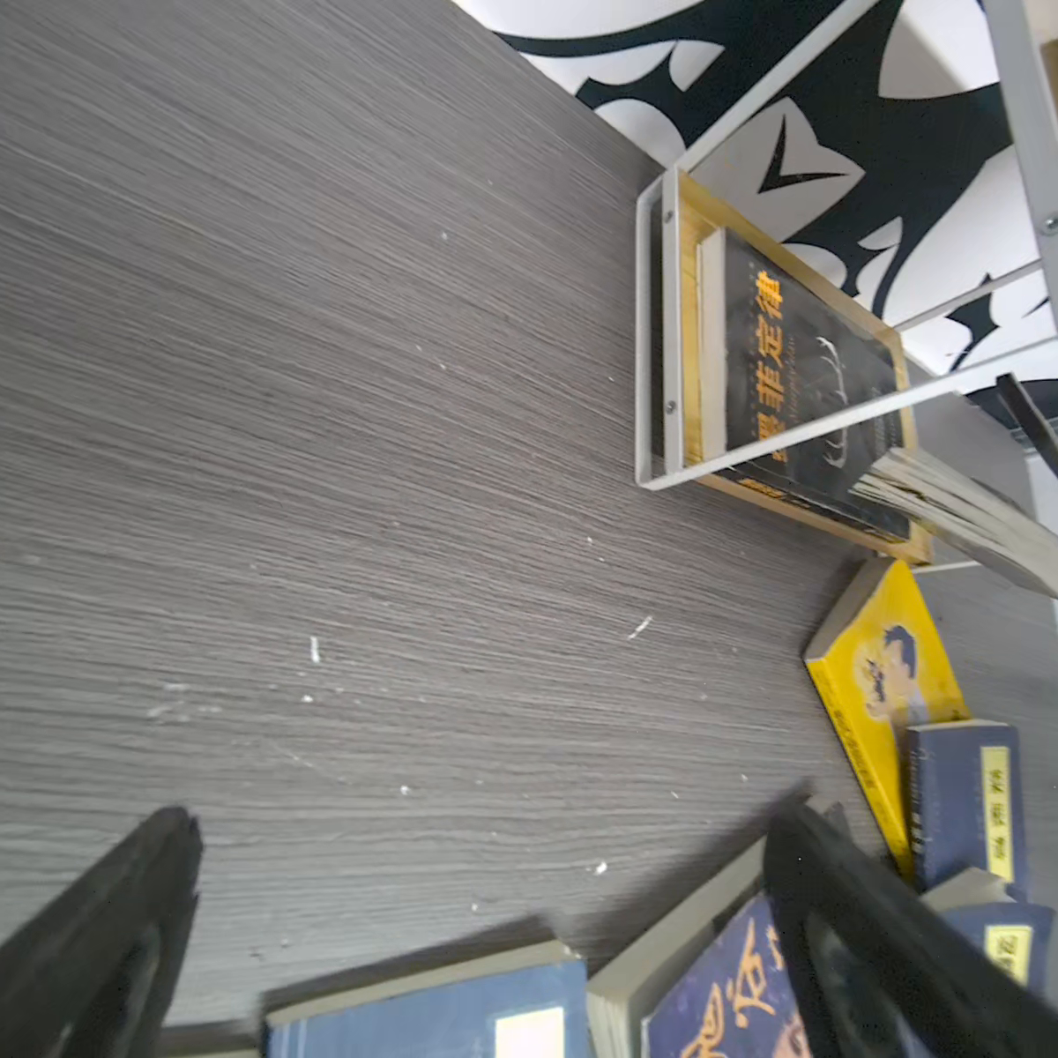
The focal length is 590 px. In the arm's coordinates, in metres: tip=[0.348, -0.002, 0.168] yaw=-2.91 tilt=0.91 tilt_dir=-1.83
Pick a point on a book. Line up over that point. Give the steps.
Book: pixel (500, 1004)
Going straight down, the gripper lands at: (257, 766)
Gap right in the picture ≈ 0.099 m
Gap up in the picture ≈ -0.087 m
Picture right, in the arm's axes = (cos(yaw), sin(yaw)) = (cos(-2.91), sin(-2.91)) = (-0.973, -0.230)
Picture up, in the arm's axes = (-sin(yaw), cos(yaw)) = (0.230, -0.973)
Move = gap right × picture right + gap up × picture up = 0.099 × (-0.973, -0.230) + (-0.087) × (0.230, -0.973) = (-0.116, 0.062) m
Target = tip + move = (0.348, -0.002) + (-0.116, 0.062) = (0.232, 0.060) m
Distance to move = √((-0.116)² + 0.062²) = 0.132 m
Lined up before moving (within 0.02 m)? 0.132 ≥ 0.02, so no
